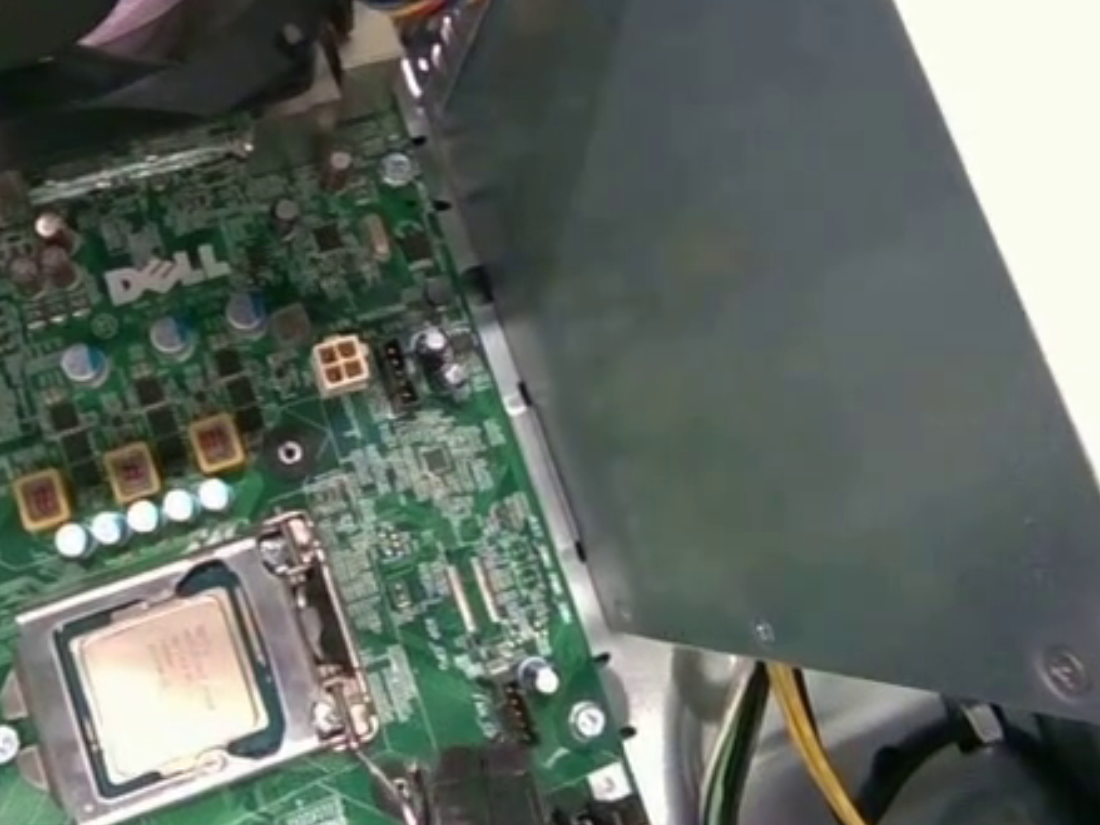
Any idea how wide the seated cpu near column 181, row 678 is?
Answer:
4.6 cm
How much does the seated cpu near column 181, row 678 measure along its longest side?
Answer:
6.5 cm
